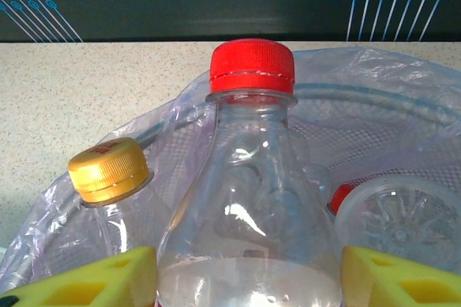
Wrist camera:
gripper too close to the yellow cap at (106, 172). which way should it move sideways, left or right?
right
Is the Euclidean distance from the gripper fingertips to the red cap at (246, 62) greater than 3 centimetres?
yes
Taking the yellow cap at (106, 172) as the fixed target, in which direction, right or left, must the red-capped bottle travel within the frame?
left
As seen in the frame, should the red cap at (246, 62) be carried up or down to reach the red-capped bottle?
down
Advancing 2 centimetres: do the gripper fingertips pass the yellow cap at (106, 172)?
no
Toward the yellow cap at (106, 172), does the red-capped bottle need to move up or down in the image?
up
